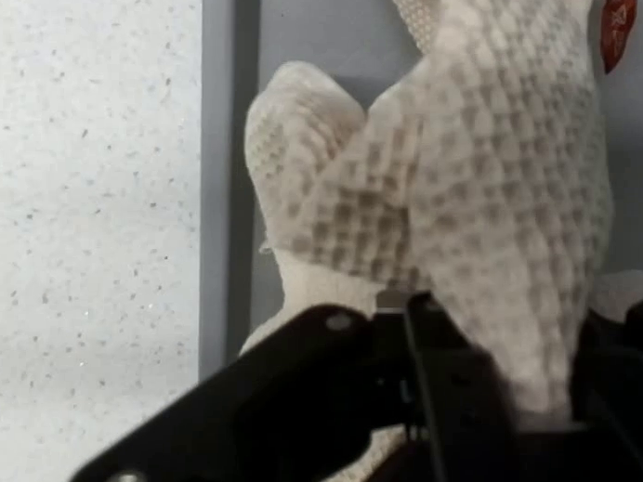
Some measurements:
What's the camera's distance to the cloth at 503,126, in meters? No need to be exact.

0.12 meters

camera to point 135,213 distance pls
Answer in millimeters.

285 millimeters

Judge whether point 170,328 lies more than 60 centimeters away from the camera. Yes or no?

No

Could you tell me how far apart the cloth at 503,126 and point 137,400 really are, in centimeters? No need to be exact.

24 centimeters

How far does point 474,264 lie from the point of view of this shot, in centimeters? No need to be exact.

12 centimeters

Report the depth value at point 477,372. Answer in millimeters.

100 millimeters

